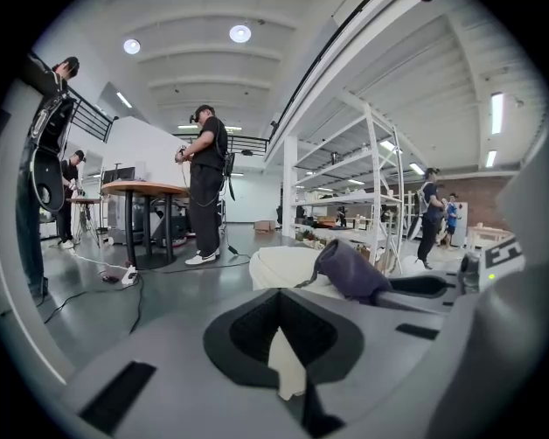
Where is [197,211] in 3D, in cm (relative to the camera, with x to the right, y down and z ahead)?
(-73.9, -8.2, 116.1)

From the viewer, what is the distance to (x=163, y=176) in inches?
107.38

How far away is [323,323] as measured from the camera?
6.2cm

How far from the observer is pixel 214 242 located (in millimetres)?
1284

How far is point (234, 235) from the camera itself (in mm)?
2827

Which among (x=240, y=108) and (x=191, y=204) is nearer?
(x=191, y=204)

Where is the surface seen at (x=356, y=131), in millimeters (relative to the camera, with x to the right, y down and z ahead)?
(990, -1081, 1287)

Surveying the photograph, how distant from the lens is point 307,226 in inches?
83.66

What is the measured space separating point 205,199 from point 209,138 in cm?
58.2

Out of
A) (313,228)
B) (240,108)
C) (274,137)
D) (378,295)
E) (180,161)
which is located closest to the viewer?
(378,295)

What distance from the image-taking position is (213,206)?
124.3 centimetres

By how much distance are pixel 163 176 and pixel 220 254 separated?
289.8 cm

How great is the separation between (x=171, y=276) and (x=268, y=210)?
17.588ft

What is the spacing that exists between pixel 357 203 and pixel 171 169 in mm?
4157

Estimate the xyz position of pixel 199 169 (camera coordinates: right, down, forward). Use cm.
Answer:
(-70.5, -47.8, 111.4)

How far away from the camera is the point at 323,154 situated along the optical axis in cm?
204.0

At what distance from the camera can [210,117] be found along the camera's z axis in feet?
3.63

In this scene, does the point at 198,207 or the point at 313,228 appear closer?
the point at 198,207

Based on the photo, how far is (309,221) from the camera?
2275 mm

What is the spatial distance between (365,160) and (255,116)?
22.544 feet

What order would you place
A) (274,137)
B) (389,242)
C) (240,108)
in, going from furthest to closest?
(240,108) → (274,137) → (389,242)

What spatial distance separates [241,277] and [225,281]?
0.14 metres

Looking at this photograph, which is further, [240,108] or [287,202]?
[240,108]
